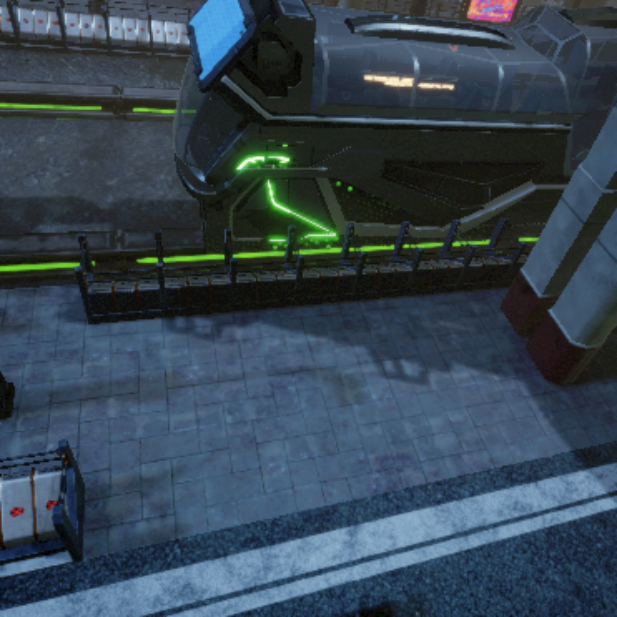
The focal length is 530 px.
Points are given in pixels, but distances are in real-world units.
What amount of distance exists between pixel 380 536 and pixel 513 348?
4.85 m

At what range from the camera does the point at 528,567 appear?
7.57 m

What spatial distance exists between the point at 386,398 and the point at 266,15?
6660 mm

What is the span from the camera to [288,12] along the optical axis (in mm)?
8414

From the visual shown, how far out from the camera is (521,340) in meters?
10.6

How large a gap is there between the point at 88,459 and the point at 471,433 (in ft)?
19.8

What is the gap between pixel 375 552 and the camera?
7.55m

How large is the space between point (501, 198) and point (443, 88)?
3269 millimetres

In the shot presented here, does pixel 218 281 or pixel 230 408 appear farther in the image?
pixel 218 281

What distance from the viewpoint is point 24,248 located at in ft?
37.2

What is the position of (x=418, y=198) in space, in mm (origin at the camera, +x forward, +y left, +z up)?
(11066, -2376, 2343)

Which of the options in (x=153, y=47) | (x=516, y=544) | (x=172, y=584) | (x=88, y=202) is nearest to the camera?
(x=172, y=584)

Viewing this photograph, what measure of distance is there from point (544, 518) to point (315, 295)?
5.61m

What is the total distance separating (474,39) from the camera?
980cm

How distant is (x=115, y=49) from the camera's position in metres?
17.0

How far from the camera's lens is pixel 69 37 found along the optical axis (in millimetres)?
16654

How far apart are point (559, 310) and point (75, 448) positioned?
27.1 ft

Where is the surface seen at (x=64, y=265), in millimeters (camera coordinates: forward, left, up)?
(11839, 5050, 928)

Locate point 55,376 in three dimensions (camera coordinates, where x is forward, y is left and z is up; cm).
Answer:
(900, 394, -107)

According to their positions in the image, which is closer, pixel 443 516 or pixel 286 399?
pixel 443 516

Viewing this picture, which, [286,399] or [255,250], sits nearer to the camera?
[286,399]

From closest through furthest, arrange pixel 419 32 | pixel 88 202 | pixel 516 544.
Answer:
pixel 516 544, pixel 419 32, pixel 88 202

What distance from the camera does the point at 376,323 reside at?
10.5m
